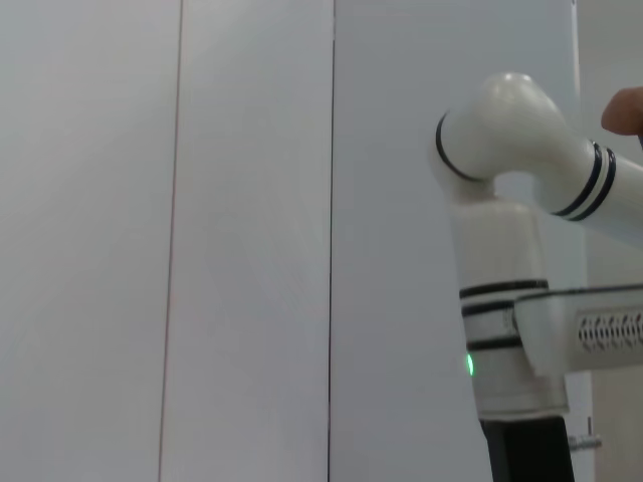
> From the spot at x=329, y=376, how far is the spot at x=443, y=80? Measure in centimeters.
It comes to 49.6 centimeters.
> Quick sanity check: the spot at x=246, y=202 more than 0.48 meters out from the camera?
Yes.
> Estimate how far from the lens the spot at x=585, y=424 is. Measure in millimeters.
Approximately 848 millimeters.
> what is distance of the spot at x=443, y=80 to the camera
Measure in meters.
The spot at x=443, y=80 sits about 0.965 meters away.
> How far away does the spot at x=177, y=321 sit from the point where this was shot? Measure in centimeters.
That's 66.7 centimeters.
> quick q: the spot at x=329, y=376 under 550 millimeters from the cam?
No.
